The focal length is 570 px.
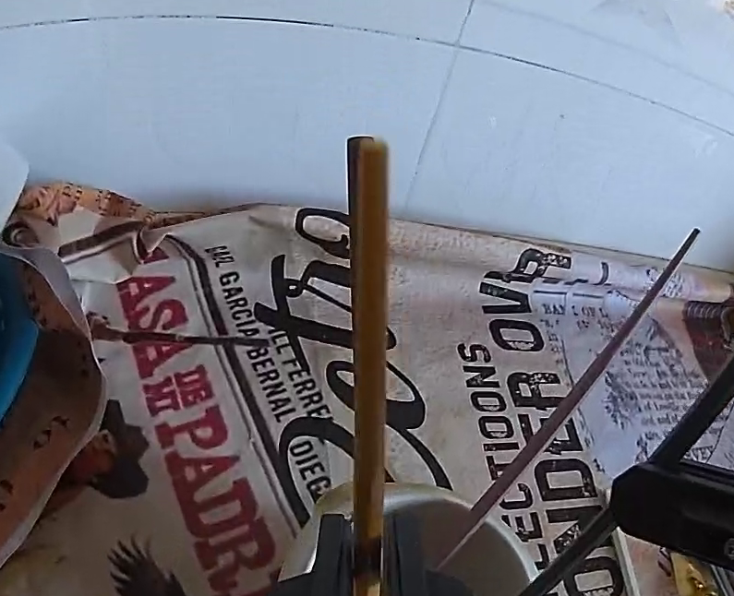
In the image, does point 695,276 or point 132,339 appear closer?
point 132,339

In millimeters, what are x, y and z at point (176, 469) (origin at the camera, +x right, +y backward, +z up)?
(-96, -265, -84)

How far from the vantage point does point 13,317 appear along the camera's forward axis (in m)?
0.236

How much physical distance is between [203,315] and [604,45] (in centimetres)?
28.7

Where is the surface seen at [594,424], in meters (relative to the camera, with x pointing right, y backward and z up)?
(0.149, -0.343, -0.079)

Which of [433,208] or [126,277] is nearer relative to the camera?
[126,277]

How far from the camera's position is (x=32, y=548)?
0.710 feet

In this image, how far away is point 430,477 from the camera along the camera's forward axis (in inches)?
11.53

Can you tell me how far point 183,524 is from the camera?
245 mm

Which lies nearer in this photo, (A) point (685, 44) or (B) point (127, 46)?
(B) point (127, 46)

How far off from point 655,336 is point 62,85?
0.452 meters

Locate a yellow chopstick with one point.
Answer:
[371, 350]

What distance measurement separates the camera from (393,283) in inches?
14.98

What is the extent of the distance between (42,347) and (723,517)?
0.285 m

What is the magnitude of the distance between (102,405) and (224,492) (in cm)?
7.4

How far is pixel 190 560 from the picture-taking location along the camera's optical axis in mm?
234

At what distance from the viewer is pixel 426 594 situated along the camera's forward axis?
0.270 ft

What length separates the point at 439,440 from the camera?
0.309 m

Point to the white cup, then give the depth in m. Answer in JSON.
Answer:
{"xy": [505, 562], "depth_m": 0.178}
